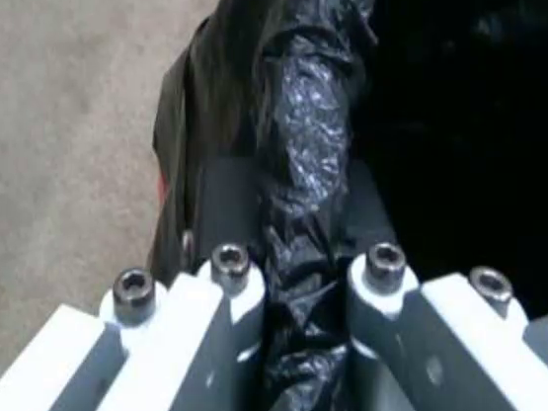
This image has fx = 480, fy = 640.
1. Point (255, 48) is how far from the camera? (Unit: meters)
0.117
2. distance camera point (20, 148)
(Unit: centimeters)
48.1
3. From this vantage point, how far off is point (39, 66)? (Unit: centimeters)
53.3
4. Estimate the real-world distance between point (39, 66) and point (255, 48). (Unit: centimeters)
50.3
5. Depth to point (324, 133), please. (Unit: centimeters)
9.6
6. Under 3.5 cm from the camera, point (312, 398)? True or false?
False
